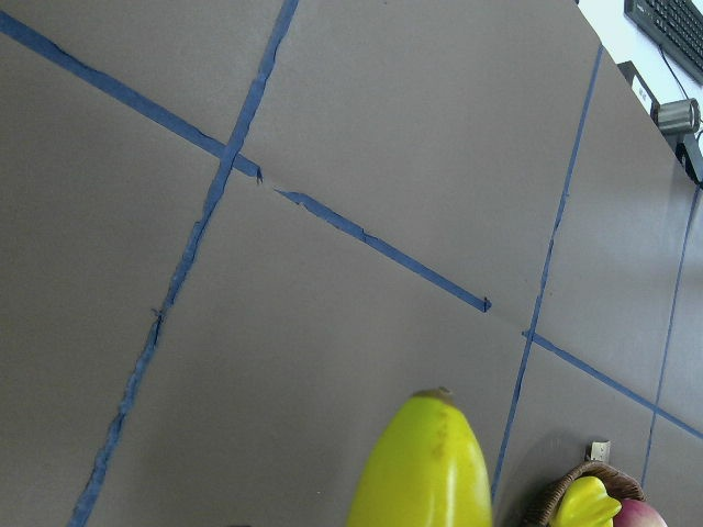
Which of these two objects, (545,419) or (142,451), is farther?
(545,419)

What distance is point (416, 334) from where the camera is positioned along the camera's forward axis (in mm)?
454

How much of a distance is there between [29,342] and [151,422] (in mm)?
83

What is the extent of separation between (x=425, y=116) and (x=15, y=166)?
31.6cm

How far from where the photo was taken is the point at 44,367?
271 mm

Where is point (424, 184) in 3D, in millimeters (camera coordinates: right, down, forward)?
(64, -72, 455)

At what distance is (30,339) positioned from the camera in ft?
0.873

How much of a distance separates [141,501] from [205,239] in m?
0.162

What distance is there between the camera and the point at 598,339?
677 millimetres

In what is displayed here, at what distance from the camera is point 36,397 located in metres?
0.269

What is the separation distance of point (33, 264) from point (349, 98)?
24.7 cm

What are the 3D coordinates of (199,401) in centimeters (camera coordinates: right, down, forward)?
(-9.7, 8.6, 32.6)

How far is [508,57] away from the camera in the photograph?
20.83 inches

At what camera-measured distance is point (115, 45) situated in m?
0.289

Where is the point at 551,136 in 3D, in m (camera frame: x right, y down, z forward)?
(0.230, -0.150, 0.588)

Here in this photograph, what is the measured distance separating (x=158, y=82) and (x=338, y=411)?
0.264m

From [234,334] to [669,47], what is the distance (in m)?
1.145

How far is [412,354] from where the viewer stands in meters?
0.451

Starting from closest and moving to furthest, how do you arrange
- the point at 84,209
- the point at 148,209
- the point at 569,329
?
the point at 84,209
the point at 148,209
the point at 569,329

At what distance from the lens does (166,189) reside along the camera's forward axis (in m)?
0.309

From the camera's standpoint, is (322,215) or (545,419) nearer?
(322,215)

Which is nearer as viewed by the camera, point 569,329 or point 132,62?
point 132,62

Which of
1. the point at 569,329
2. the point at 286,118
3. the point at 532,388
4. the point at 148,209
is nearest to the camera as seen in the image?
the point at 148,209
